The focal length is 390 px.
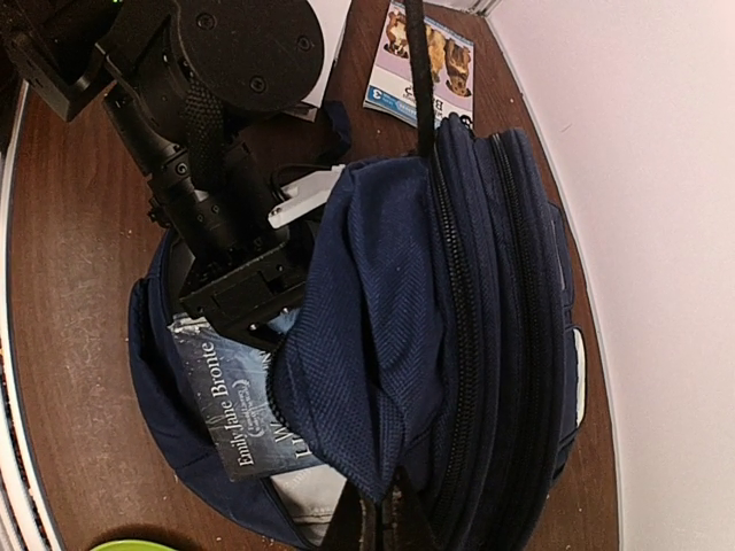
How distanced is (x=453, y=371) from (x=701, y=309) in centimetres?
49.0

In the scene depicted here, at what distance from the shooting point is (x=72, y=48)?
0.11m

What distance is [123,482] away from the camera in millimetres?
258

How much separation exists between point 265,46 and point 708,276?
0.53 metres

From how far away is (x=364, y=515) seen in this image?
0.223 feet

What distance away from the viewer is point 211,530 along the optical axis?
10.89 inches

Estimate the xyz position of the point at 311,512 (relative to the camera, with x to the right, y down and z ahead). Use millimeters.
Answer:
(-53, 207, 292)

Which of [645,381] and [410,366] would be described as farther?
[645,381]

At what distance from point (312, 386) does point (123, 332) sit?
29.5 cm

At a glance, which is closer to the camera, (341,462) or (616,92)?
(341,462)

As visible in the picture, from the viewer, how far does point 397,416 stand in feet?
0.28

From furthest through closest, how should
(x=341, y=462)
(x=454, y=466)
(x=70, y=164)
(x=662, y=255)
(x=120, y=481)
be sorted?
(x=662, y=255) > (x=70, y=164) > (x=120, y=481) > (x=454, y=466) > (x=341, y=462)

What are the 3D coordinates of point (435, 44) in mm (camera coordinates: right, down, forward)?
(94, -343, 509)

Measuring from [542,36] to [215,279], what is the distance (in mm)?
637

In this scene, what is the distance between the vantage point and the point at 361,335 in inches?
3.55

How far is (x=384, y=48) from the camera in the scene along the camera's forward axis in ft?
1.51

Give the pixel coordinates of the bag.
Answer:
(494,276)

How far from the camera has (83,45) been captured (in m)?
0.11
